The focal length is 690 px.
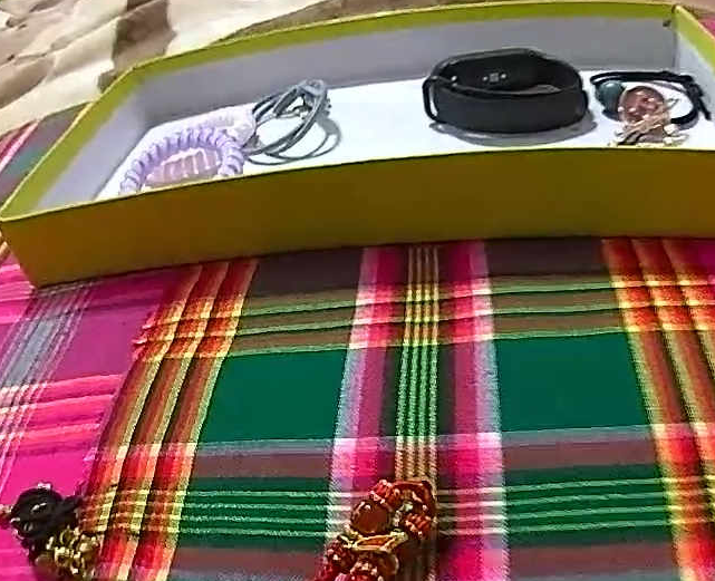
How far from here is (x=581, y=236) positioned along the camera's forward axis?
0.21 m

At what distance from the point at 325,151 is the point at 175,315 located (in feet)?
0.33

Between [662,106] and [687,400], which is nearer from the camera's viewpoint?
[687,400]

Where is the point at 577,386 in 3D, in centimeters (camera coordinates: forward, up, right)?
(16.4, -2.2, 5.5)

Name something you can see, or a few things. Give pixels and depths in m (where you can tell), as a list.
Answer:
- purple coil band (185, 151)
- yellow box (393, 210): 0.214 m
- black band (504, 87)

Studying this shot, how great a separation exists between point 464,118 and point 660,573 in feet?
0.62

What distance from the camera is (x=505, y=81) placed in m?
0.29

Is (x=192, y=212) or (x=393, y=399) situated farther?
(x=192, y=212)

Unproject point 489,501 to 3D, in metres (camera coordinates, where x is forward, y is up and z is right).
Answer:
(0.144, -0.045, 0.029)

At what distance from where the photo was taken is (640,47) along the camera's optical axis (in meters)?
0.30

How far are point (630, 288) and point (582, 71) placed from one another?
0.16m

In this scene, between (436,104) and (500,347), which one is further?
(436,104)

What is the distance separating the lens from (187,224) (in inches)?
8.91

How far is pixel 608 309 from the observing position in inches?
7.25

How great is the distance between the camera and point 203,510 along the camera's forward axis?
0.512 feet

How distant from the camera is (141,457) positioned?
17.3 cm

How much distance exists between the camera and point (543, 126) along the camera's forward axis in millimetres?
260

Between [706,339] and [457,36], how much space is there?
20.6 cm
